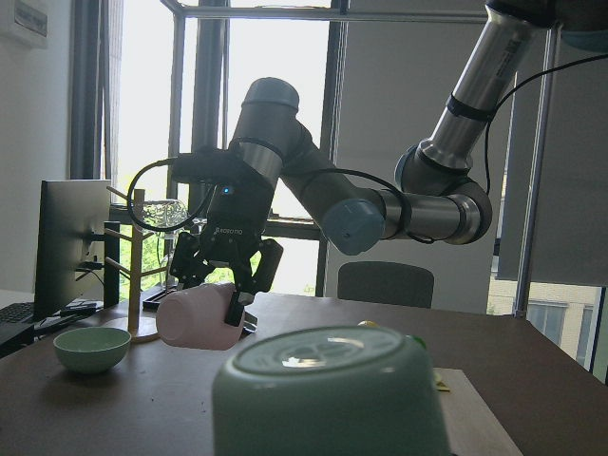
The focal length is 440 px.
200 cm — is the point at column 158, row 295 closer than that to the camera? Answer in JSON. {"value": true}
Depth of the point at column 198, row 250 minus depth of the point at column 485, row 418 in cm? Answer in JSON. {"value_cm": -19.8}
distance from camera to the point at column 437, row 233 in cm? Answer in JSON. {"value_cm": 72.1}
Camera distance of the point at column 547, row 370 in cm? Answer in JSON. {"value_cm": 96.0}
